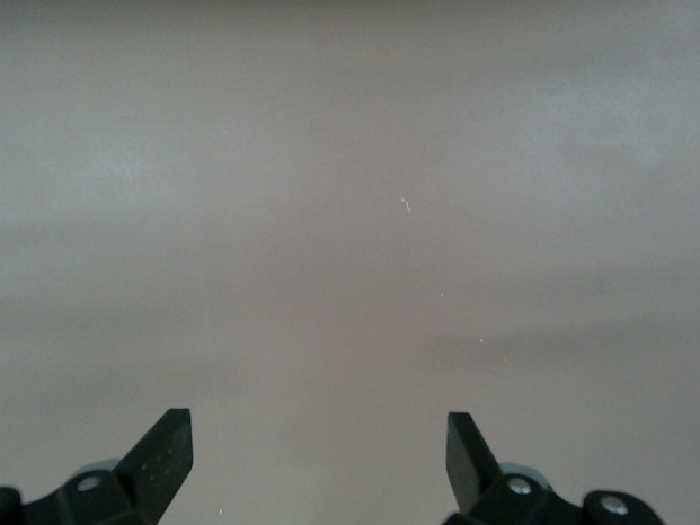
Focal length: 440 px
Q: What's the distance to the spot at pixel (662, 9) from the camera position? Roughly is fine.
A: 51 cm
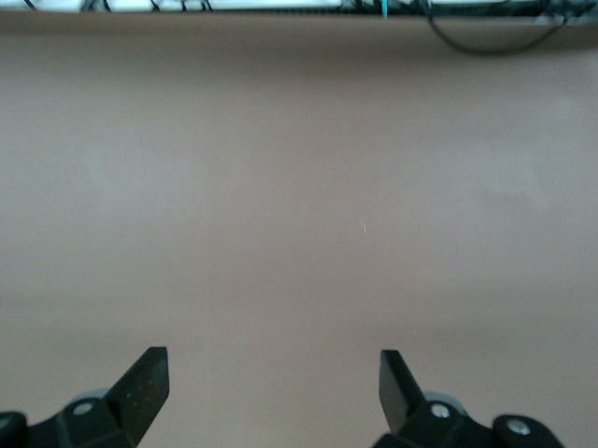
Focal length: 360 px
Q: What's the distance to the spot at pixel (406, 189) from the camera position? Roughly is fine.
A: 61 cm
